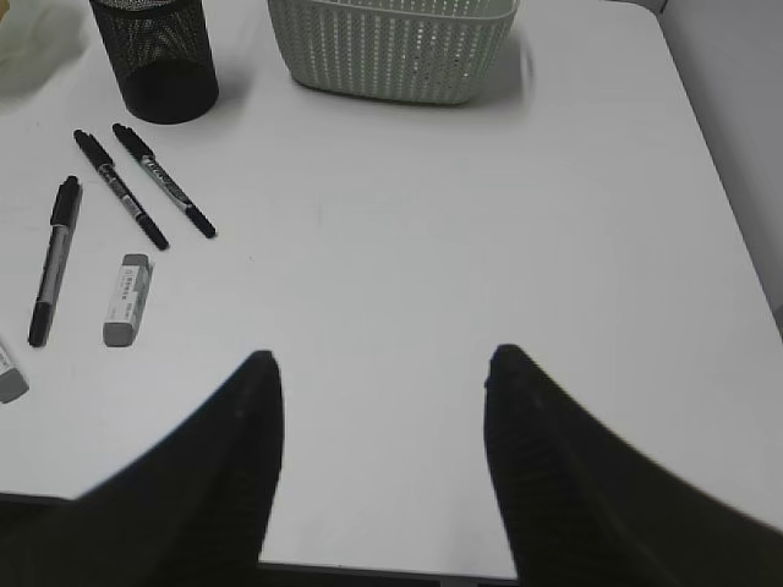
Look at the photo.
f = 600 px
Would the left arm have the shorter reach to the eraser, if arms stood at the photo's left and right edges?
yes
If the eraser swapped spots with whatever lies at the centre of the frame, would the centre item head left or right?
left
